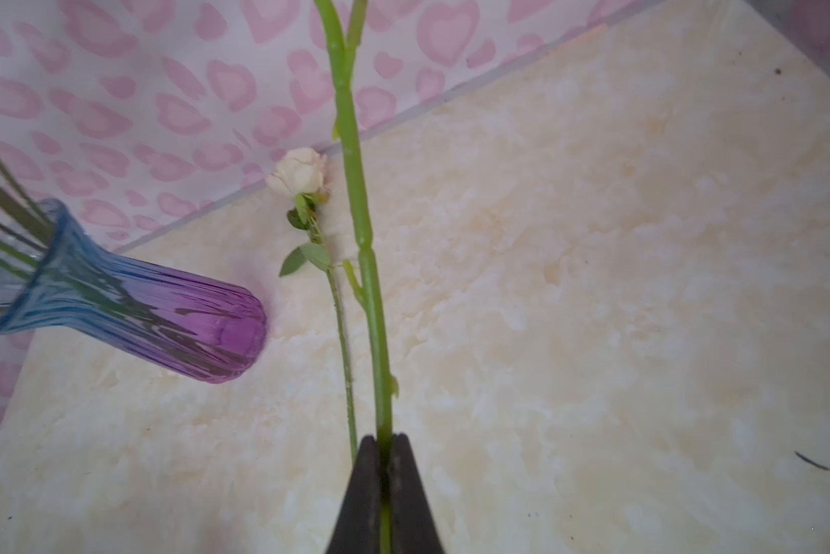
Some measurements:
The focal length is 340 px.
A scanner reads this picture one horizontal line at a time, beginning with the bottom line. Which of the vase or the cream-budded rose at pixel (298, 177) does it reach first?
=> the vase
Which border of the image, right or left, is farther from the vase?
=> right
